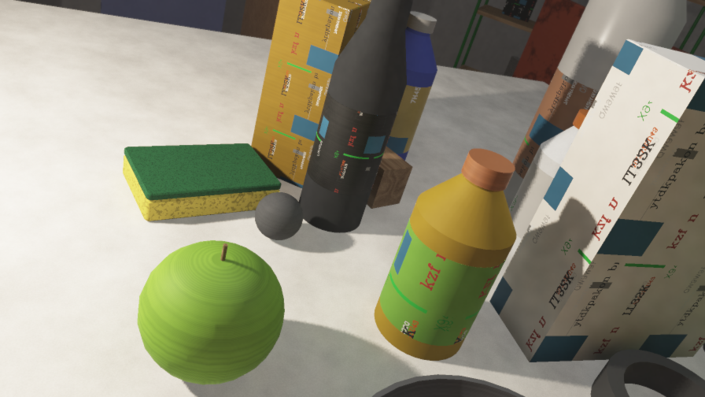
Of the box at (620, 223) and the ball at (278, 216), the more distant from the viewpoint is the ball.
The distance from the camera to the sponge at (197, 179) is 17.7in.
Looking at point (222, 161) and the bottle at (448, 259), what sits nearer the lens is the bottle at (448, 259).
In the comparison between point (402, 294) and point (224, 131), the closer to the camera is point (402, 294).
Point (629, 233) appears at a camera distance of 14.0in.
In terms of distance to the camera, between point (523, 227) and point (570, 302) the larger belongs to point (523, 227).
Point (644, 128) has a depth from the camera of 13.0in.
